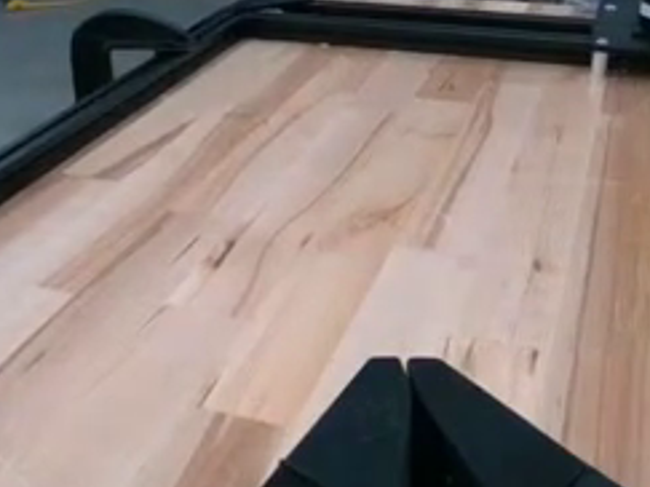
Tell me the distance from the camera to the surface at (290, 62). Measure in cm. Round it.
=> Roughly 71 cm.
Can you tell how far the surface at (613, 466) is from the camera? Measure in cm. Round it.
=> Roughly 31 cm.
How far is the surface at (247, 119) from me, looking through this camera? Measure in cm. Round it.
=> Roughly 61 cm.
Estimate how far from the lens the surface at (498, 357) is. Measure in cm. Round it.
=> Roughly 37 cm.
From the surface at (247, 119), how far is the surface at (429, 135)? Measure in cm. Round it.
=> Roughly 13 cm.
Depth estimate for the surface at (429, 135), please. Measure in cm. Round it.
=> Roughly 58 cm.
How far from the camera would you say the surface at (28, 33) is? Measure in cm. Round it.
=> Roughly 384 cm.
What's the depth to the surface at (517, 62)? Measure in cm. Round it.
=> Roughly 70 cm.
